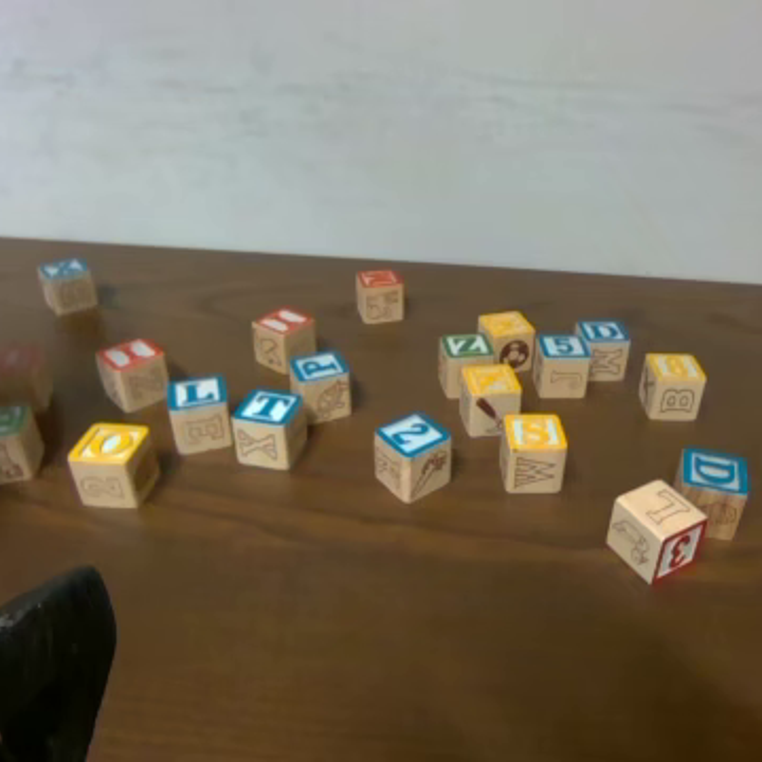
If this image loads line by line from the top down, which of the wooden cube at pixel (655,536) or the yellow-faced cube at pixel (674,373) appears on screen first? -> the yellow-faced cube
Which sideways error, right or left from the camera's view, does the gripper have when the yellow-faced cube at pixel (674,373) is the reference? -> left
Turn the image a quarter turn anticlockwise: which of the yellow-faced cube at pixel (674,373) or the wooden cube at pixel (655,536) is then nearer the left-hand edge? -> the yellow-faced cube
